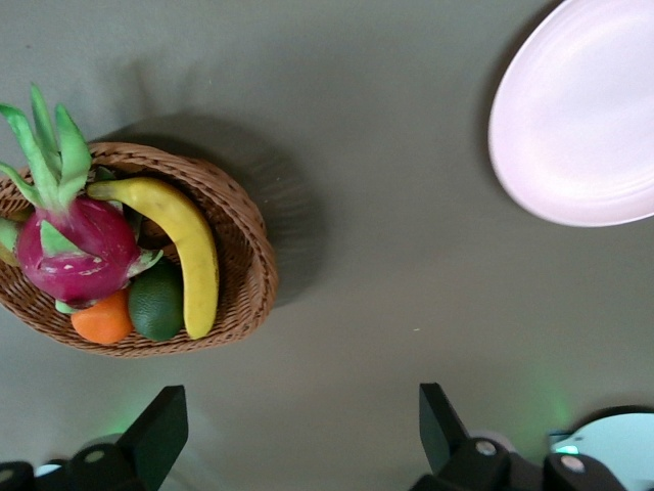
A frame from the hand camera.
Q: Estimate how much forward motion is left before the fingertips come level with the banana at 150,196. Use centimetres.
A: 20.3 cm
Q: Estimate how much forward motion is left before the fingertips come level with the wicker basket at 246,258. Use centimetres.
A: 27.7 cm
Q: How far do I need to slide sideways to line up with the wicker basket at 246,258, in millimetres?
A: left 77 mm
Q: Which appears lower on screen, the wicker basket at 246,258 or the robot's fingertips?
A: the robot's fingertips
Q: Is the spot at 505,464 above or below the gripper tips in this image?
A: below
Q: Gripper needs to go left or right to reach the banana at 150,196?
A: left
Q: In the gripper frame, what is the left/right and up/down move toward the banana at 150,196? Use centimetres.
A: left 14.8 cm, up 8.2 cm
